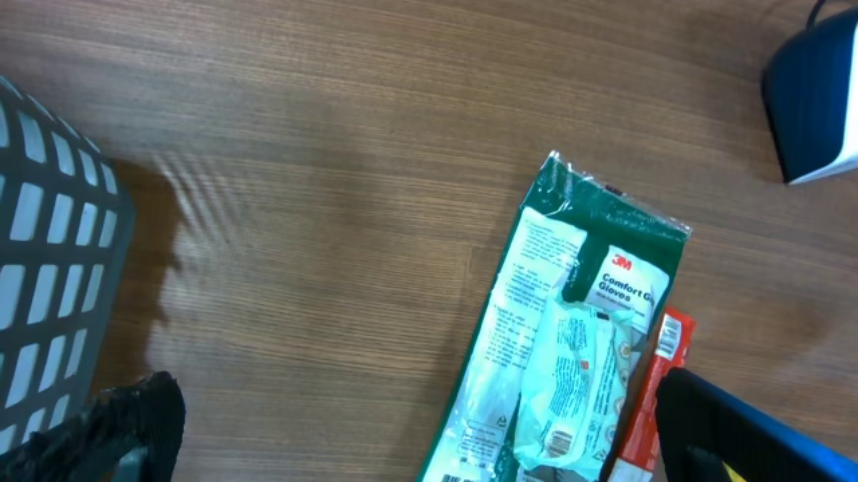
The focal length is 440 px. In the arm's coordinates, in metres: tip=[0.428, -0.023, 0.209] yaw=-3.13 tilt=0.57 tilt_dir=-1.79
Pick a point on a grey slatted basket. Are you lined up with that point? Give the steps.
Grey slatted basket: at (67, 209)
Where the gripper would land: (383, 319)
Offset right in the picture ≈ -0.154 m
Offset up in the picture ≈ 0.059 m
Picture right, in the arm's axes = (cos(yaw), sin(yaw)) = (cos(-3.13), sin(-3.13)) = (-1.000, -0.012)
Picture up, in the arm's axes = (-sin(yaw), cos(yaw)) = (0.012, -1.000)
Move = offset right × picture right + offset up × picture up = -0.154 × (-1.000, -0.012) + 0.059 × (0.012, -1.000) = (0.155, -0.057) m
Target = tip + move = (0.428, -0.023) + (0.155, -0.057) = (0.583, -0.080) m
Distance to move = √(0.155² + (-0.057)²) = 0.165 m
Lined up (within 0.02 m)? 0.165 ≥ 0.02, so no
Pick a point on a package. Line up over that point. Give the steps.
Package: at (591, 240)
Where the gripper would land: (383, 319)
Offset right in the picture ≈ 0.154 m
Offset up in the picture ≈ 0.059 m
Picture right, in the arm's axes = (cos(yaw), sin(yaw)) = (cos(-3.13), sin(-3.13)) = (-1.000, -0.012)
Picture up, in the arm's axes = (-sin(yaw), cos(yaw)) = (0.012, -1.000)
Move = offset right × picture right + offset up × picture up = 0.154 × (-1.000, -0.012) + 0.059 × (0.012, -1.000) = (-0.153, -0.061) m
Target = tip + move = (0.428, -0.023) + (-0.153, -0.061) = (0.275, -0.084) m
Distance to move = √((-0.153)² + (-0.061)²) = 0.165 m
Lined up before the move (within 0.02 m)? 0.165 ≥ 0.02, so no
